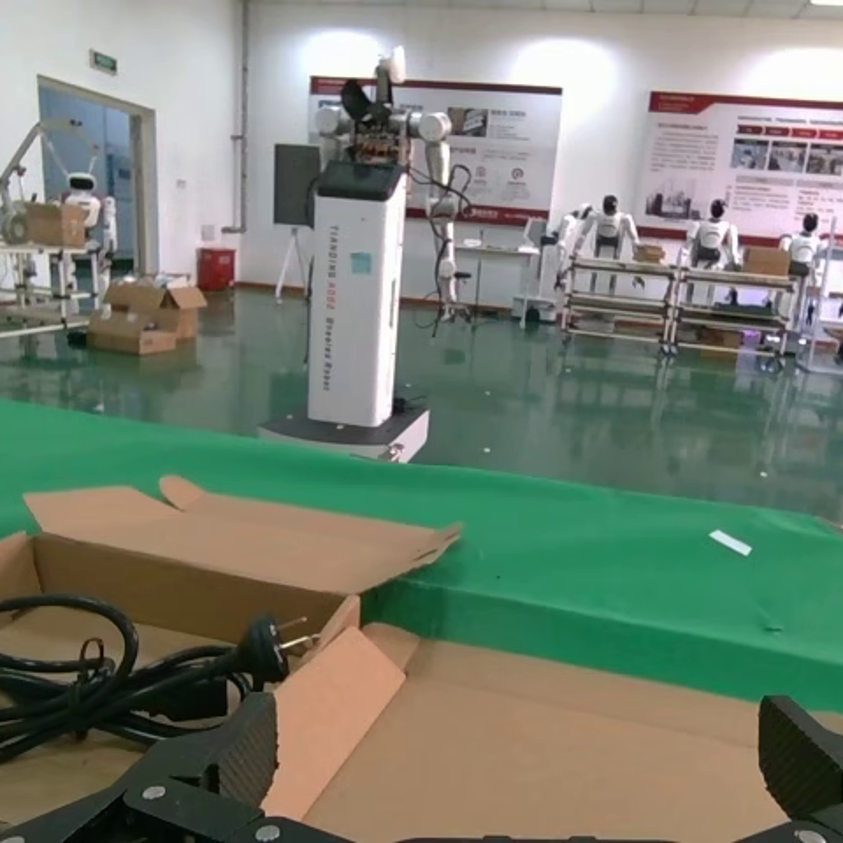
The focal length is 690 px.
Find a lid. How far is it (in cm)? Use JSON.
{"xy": [276, 543], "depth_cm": 57.3}
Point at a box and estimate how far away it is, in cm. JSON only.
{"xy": [764, 262], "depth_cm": 564.2}
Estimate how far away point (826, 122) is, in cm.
569.7
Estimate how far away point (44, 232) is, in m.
4.549
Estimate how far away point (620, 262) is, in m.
5.738
